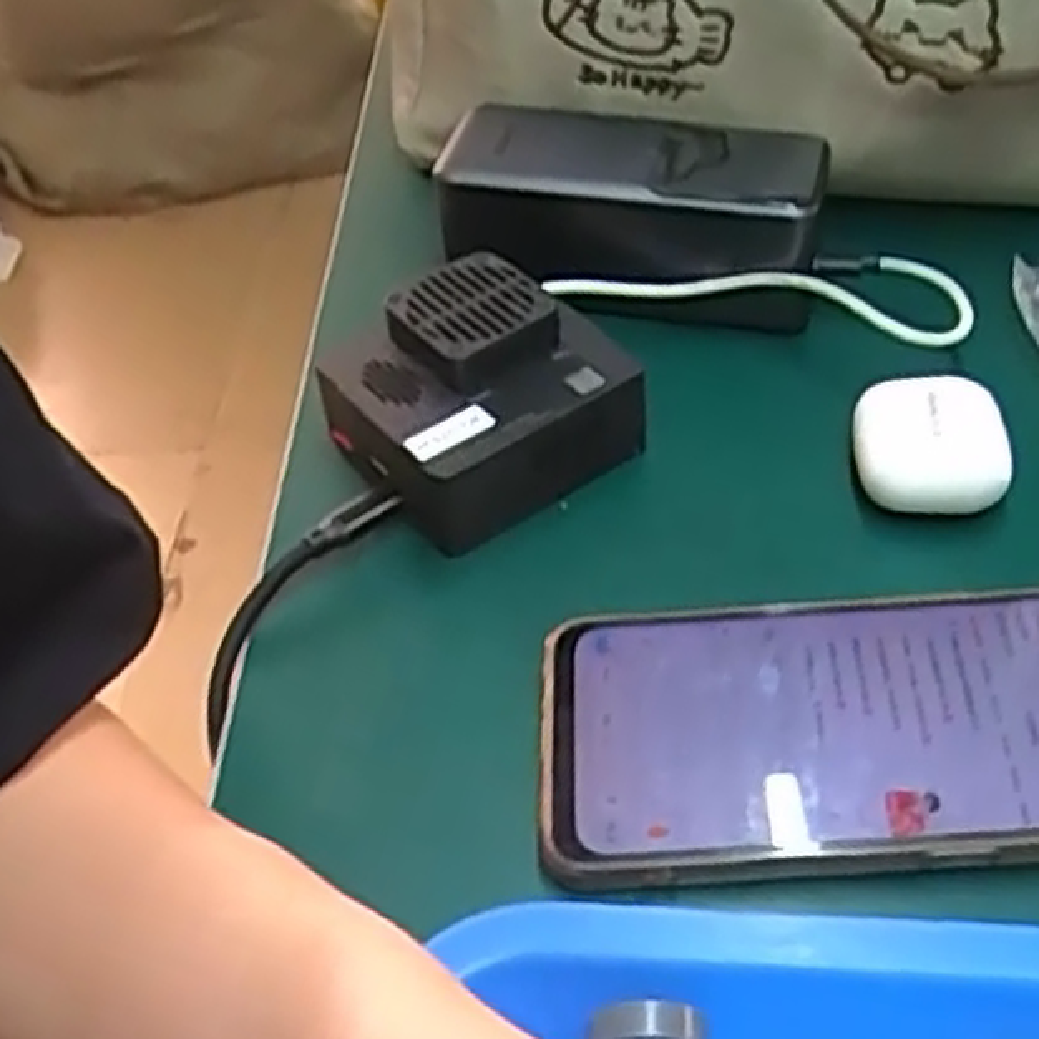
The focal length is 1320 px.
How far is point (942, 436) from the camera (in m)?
0.389
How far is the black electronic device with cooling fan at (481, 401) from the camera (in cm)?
40.1
